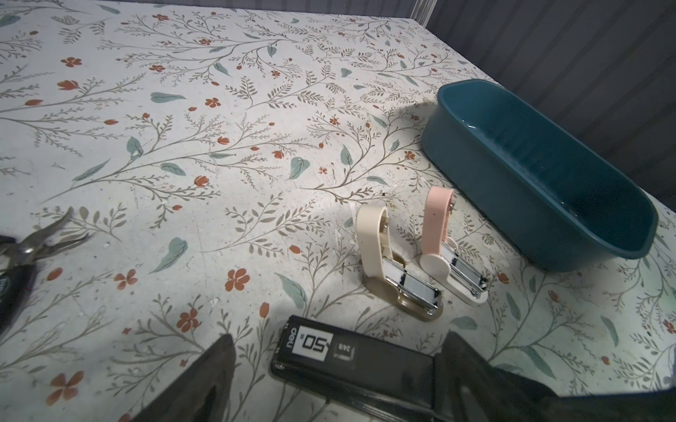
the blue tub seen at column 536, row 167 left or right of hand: right
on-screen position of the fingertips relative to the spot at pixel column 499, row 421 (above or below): above
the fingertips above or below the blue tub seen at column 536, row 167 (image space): below
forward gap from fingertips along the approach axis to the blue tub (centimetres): 26.1
